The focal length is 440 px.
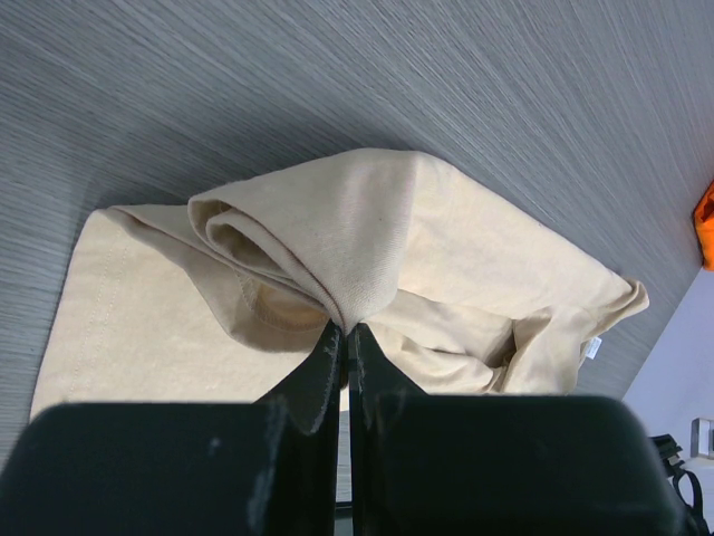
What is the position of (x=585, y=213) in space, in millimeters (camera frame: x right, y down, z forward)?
(243, -61, 466)

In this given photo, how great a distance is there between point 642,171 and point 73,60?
55.9 centimetres

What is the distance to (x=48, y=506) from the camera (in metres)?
0.03

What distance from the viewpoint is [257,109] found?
0.751 feet

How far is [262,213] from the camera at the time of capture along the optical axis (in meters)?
0.17

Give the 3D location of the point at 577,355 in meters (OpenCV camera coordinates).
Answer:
(0.268, 0.104, 0.532)

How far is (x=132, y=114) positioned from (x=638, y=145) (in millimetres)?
505

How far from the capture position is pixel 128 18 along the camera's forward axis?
184mm

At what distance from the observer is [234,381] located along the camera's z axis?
0.29 meters

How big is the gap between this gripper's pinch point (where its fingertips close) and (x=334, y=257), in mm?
33

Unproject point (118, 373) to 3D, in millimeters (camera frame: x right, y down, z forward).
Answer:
(-132, 57, 239)

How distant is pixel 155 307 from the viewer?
0.24m

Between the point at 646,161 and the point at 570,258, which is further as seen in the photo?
the point at 646,161

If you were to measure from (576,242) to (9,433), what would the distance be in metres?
0.50

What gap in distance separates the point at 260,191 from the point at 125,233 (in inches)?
3.07

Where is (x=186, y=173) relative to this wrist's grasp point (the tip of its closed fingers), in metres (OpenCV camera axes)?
(-0.083, -0.067, 0.071)

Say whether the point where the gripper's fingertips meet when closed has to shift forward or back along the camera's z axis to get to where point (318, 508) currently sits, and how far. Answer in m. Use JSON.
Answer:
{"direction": "back", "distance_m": 0.085}

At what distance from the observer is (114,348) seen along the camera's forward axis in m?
0.23

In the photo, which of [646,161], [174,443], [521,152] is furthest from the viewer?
[646,161]

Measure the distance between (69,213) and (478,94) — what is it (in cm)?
26.7

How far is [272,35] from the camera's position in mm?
219

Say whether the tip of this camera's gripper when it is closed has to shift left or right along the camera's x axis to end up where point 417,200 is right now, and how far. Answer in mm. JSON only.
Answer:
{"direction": "right", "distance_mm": 43}

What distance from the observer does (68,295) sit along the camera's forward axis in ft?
0.69

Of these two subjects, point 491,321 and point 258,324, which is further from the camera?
point 491,321

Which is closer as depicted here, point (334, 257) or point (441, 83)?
point (334, 257)

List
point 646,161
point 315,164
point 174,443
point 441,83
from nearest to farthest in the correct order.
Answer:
point 174,443 → point 315,164 → point 441,83 → point 646,161
